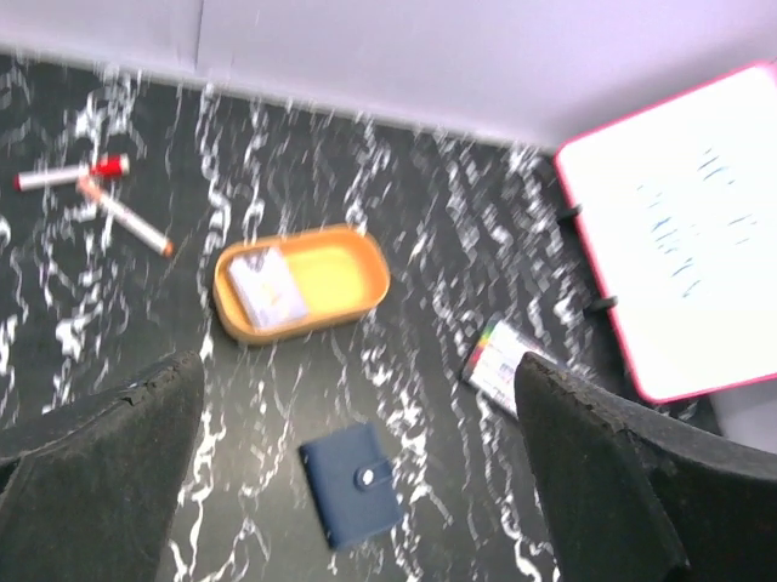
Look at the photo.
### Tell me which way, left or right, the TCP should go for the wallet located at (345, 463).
left

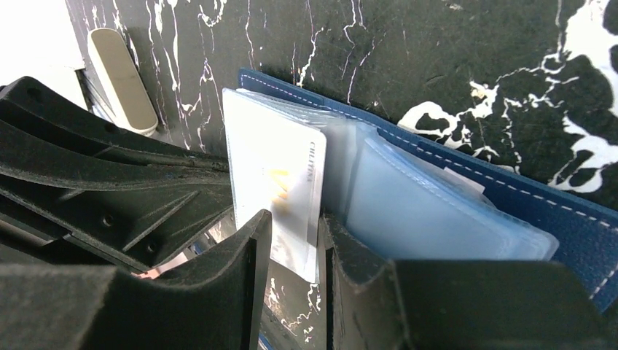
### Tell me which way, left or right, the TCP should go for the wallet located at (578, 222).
right

